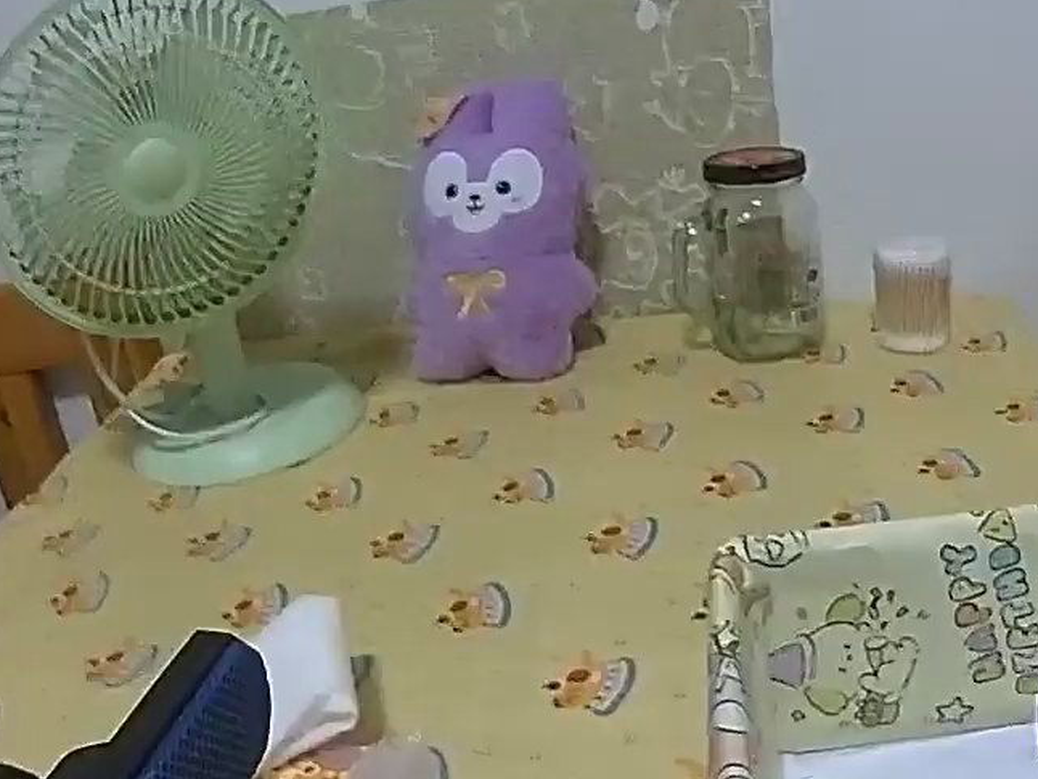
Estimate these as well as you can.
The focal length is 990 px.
**Which side of the green desk fan, left or right as the camera sees it, would you poke so that it slides farther from the purple plush toy? Format: JSON**
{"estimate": "right"}

**Which way do you tap the purple plush toy, left or right in this view, to close the gap between it and the green desk fan? Format: JSON**
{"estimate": "left"}

